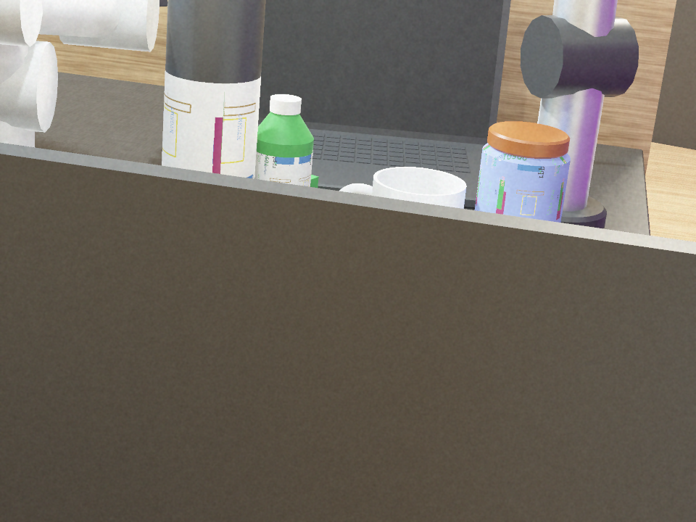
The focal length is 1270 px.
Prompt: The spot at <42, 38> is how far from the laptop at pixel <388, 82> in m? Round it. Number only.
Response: 0.5

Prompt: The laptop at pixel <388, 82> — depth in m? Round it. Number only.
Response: 1.5

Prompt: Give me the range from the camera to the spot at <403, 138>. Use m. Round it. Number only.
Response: 1.6

